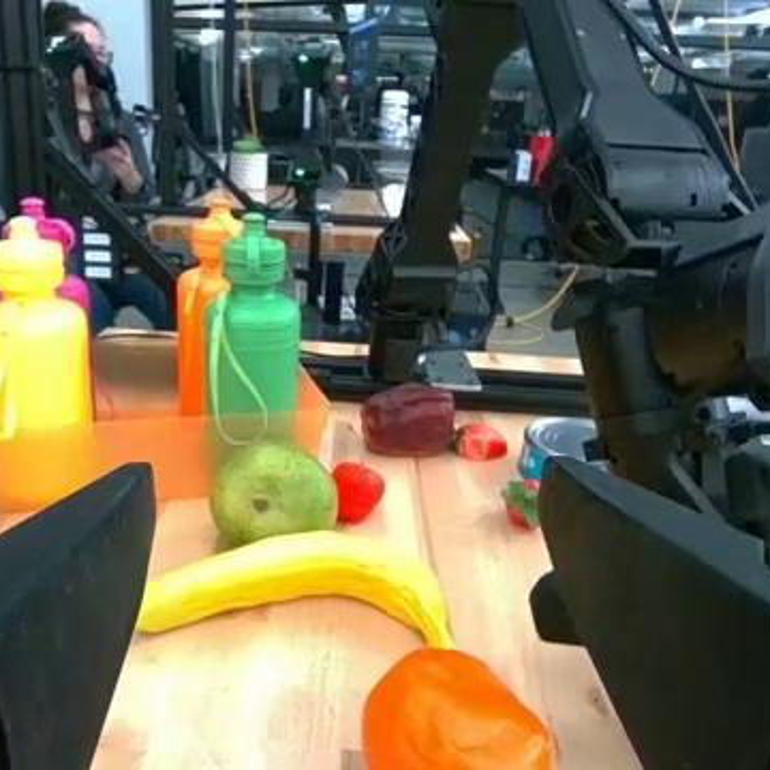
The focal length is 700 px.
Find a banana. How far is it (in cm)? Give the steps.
Location: (289, 567)
Edges: (159, 577), (439, 592)
Size in pixels = sqrt((439 - 159)^2 + (592 - 577)^2) = 280 px
True size ≈ 15.4 cm
Depth = focal length * true size / size in pixels = 700 * 15.4 / 280 = 38.5 cm
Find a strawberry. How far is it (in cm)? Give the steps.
Location: (360, 484)
Edges: (358, 465), (358, 522)
Size in pixels = 522 - 465 = 57 px
True size ≈ 4.0 cm
Depth = focal length * true size / size in pixels = 700 * 4.0 / 57 = 49.1 cm
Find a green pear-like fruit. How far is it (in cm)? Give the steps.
Location: (274, 499)
Edges: (211, 501), (331, 478)
Size in pixels = sqrt((331 - 211)^2 + (501 - 478)^2) = 122 px
True size ≈ 7.6 cm
Depth = focal length * true size / size in pixels = 700 * 7.6 / 122 = 43.6 cm
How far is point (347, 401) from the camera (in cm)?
70.1
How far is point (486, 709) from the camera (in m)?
0.261
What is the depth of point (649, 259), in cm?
28.7
